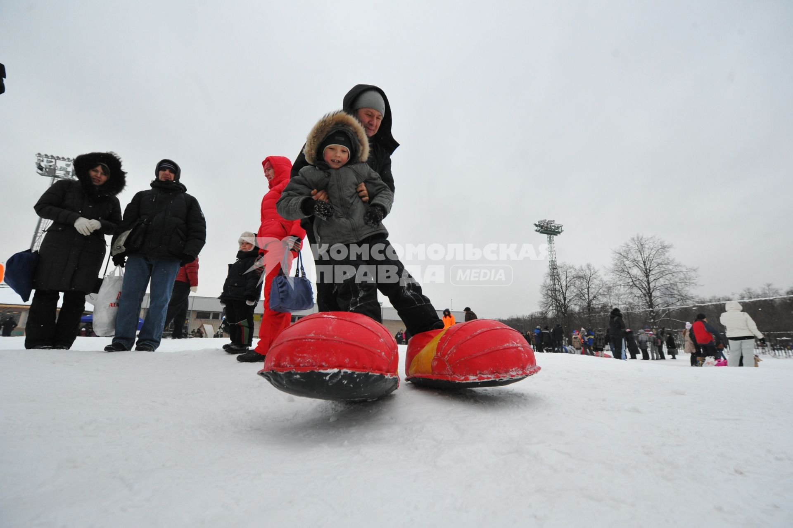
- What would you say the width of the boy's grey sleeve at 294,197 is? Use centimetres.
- Something like 14.5 centimetres.
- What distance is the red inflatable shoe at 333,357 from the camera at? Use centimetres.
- It's 149.9 centimetres away.
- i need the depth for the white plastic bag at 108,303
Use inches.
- Depth: 132.6 inches.
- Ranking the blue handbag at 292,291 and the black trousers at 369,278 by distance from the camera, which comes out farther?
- The blue handbag is further.
